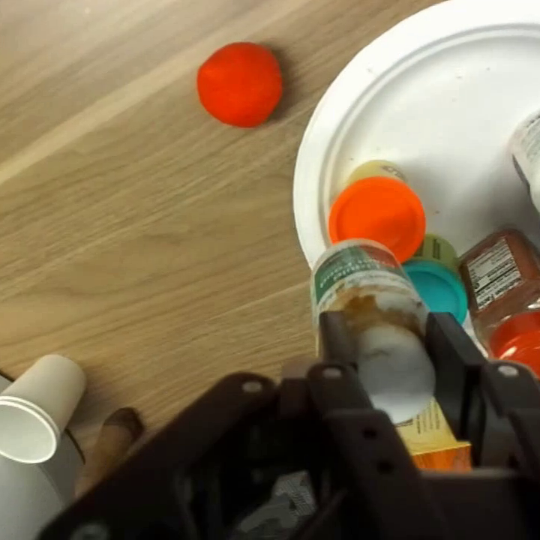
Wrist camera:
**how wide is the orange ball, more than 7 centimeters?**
No.

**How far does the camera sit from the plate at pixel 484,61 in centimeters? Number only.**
28.8

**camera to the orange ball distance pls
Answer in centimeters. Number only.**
27.5

